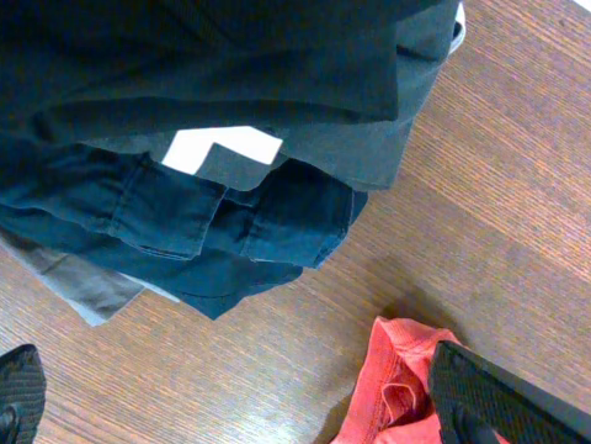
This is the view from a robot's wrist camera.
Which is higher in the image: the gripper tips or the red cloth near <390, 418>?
The gripper tips.

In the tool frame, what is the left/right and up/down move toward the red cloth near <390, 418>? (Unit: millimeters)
Right 97 mm; down 153 mm.

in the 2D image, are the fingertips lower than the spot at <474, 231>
Yes.

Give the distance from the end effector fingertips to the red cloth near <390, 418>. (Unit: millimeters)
208 mm.

